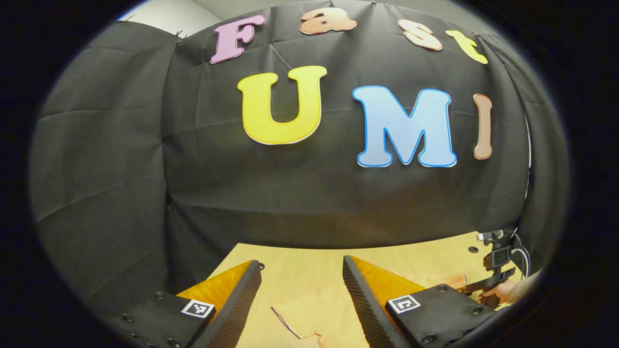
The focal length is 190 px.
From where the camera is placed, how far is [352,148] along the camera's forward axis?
2.200 ft

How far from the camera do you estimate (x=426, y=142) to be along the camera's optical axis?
61.8cm

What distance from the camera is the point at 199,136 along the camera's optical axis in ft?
2.485

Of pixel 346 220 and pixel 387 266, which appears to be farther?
pixel 346 220

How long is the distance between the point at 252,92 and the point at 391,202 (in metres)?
0.787

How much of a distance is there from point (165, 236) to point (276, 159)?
820 millimetres

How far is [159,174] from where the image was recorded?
2.503ft

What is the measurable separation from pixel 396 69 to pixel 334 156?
0.553 meters

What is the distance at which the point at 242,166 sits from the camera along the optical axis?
0.730 m

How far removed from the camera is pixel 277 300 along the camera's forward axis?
1.332 feet

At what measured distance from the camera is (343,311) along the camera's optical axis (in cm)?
35.4

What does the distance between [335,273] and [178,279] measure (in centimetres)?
97.1

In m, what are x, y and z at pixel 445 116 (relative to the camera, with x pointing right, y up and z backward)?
(0.589, 0.285, -0.586)

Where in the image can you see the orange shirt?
[310,318]

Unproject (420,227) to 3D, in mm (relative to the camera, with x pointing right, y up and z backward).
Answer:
(478, -251, -644)

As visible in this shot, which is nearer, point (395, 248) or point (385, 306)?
point (385, 306)

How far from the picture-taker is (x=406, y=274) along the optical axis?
462 millimetres

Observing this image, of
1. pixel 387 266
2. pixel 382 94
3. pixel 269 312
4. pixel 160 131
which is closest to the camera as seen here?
pixel 269 312
